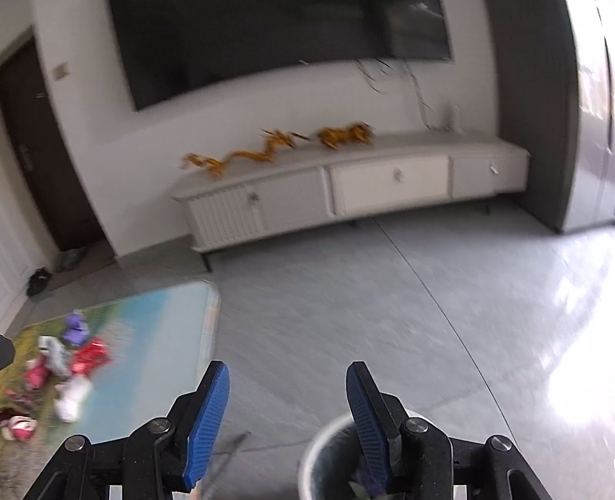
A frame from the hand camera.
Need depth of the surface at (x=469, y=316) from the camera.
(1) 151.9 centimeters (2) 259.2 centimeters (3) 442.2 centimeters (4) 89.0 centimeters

(4) 89.0 centimeters

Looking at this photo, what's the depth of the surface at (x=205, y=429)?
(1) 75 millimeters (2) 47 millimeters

(1) 75 millimeters

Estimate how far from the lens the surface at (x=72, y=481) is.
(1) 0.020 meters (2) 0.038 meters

(2) 0.038 meters

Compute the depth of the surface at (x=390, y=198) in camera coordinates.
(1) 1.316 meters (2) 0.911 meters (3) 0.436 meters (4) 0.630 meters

(1) 1.316 meters

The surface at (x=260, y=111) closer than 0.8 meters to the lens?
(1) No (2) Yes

(1) No

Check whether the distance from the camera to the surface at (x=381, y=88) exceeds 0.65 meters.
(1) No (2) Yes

(2) Yes

